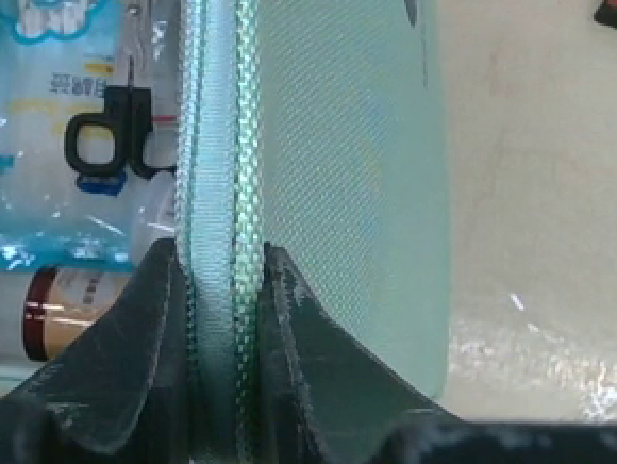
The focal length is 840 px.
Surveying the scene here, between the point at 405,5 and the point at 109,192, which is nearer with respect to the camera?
the point at 405,5

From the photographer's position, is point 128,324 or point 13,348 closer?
point 128,324

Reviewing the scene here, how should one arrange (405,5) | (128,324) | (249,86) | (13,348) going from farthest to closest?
(13,348) → (405,5) → (249,86) → (128,324)

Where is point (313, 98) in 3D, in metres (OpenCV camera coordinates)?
(0.001, -0.025, 0.159)

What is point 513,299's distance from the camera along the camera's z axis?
0.41 m

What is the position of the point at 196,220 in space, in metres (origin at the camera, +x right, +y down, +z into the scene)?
(-0.016, -0.002, 0.122)

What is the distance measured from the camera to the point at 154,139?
16.06 inches

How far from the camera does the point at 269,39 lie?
0.442ft

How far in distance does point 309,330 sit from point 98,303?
0.27 meters

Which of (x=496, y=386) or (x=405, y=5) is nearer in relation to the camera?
(x=405, y=5)

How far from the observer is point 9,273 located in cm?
39.7

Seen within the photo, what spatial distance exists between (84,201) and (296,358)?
0.33 metres

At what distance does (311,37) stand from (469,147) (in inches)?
10.99

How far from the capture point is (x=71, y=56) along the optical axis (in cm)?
41.0

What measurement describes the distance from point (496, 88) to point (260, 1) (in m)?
0.32

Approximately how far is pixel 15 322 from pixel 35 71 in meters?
0.12

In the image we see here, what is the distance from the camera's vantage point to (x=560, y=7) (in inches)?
17.36

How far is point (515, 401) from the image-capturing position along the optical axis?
400 millimetres

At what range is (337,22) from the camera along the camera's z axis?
17.5 centimetres

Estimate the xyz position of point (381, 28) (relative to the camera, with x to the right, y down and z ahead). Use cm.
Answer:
(1.8, -5.2, 21.3)

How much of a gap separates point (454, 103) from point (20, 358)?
9.70 inches

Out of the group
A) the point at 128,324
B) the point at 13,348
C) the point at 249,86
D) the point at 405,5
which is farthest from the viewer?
the point at 13,348

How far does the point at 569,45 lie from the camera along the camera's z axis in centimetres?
43.6
